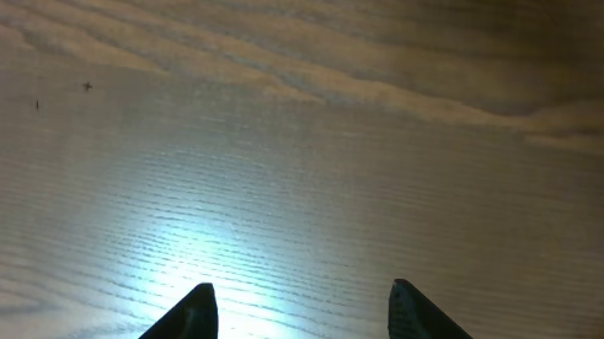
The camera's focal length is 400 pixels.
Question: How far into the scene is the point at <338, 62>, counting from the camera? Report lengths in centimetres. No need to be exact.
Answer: 26 centimeters

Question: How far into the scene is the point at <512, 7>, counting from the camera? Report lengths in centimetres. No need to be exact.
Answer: 26 centimeters

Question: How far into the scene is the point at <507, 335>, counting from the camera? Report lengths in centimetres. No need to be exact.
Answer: 28 centimeters

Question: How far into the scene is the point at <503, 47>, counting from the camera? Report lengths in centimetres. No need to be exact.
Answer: 26 centimeters

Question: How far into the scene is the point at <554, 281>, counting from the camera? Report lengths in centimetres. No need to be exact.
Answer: 28 centimeters

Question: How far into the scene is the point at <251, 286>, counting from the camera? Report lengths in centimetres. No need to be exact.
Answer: 28 centimeters

